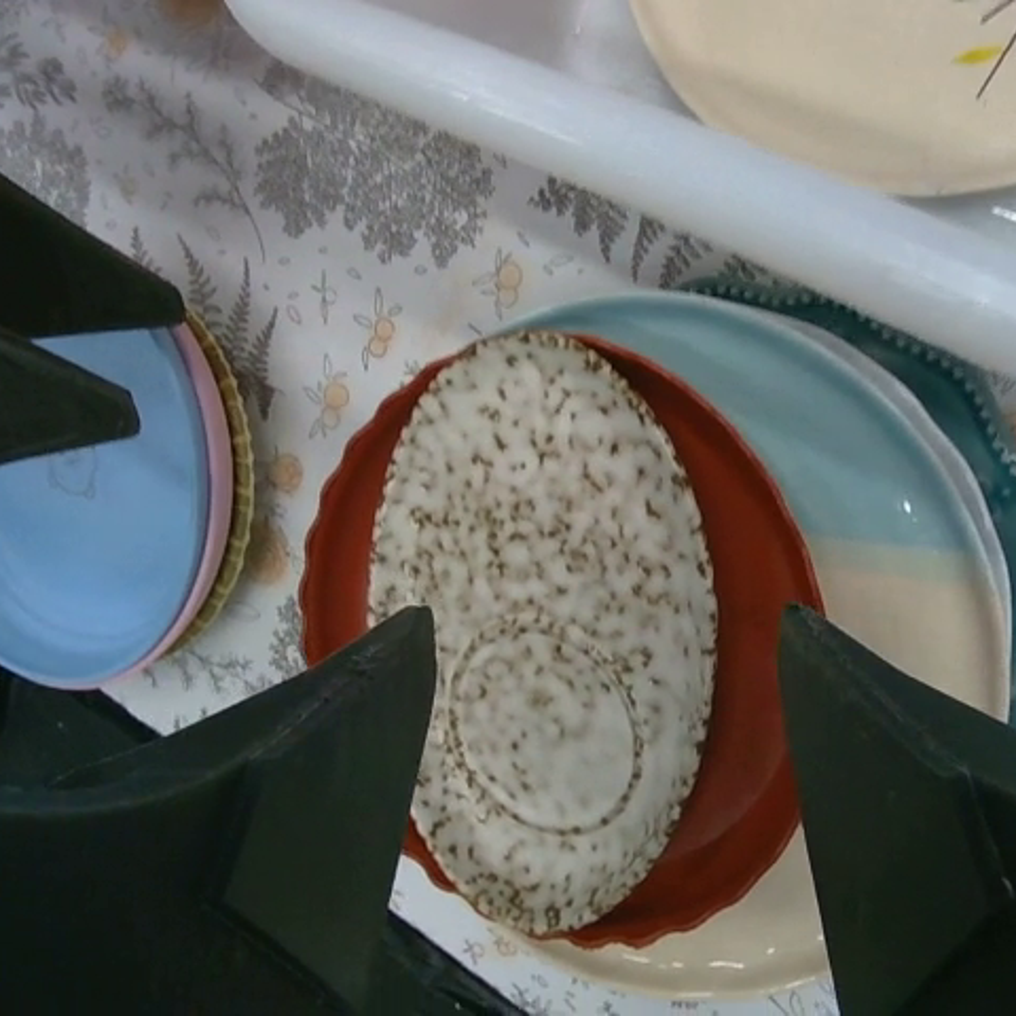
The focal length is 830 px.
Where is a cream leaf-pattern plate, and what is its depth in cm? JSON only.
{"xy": [538, 519], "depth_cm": 23.9}
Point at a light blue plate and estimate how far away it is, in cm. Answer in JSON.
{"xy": [68, 551], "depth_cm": 37.9}
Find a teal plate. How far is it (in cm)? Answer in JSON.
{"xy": [947, 386], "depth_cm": 23.6}
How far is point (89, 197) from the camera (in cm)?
39.9
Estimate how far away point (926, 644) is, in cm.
21.1
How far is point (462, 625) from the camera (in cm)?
25.6
